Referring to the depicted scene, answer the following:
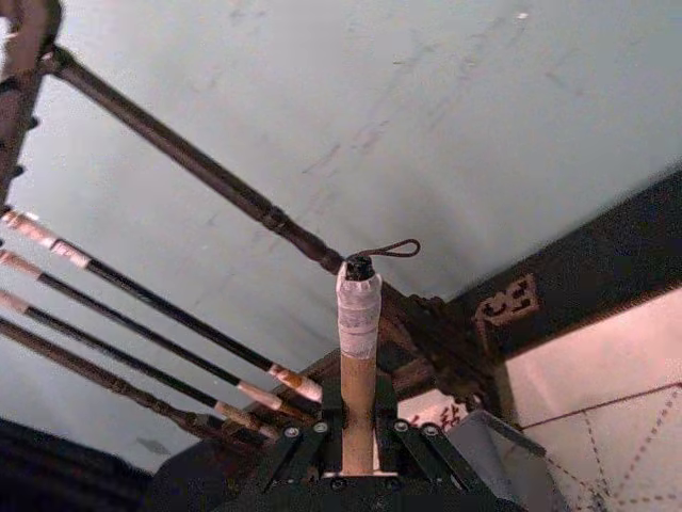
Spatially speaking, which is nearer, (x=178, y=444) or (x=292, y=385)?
(x=292, y=385)

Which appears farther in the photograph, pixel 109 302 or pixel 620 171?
pixel 109 302

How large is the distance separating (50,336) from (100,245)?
9.75 inches

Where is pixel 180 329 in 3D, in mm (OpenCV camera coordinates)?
(-196, 90, 519)

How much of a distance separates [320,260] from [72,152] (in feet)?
0.87

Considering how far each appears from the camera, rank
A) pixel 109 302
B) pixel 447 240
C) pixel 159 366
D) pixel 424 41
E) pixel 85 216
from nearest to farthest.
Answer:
pixel 424 41 < pixel 447 240 < pixel 85 216 < pixel 109 302 < pixel 159 366

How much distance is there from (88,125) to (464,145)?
29.6 cm

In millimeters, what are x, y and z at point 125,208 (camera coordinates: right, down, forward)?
(-202, -45, 395)

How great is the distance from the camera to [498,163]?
1.010 feet

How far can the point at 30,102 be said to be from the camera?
205 millimetres

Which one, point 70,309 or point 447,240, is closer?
point 447,240

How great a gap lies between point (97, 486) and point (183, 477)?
0.29 meters

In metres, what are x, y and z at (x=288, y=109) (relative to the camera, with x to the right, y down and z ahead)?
(-0.036, -0.106, 0.303)

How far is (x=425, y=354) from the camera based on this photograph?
25.2 centimetres

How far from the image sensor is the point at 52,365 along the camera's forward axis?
645 millimetres

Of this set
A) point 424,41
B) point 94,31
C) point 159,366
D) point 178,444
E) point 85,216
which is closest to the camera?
point 424,41

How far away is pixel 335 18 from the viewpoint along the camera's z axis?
0.26m

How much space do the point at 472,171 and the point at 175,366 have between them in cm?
48.0

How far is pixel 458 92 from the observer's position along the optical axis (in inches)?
10.93

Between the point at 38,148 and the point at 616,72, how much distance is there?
446 mm

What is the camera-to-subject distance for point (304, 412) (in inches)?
13.69

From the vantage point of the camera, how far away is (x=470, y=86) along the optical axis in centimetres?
27.4

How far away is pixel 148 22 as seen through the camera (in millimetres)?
276
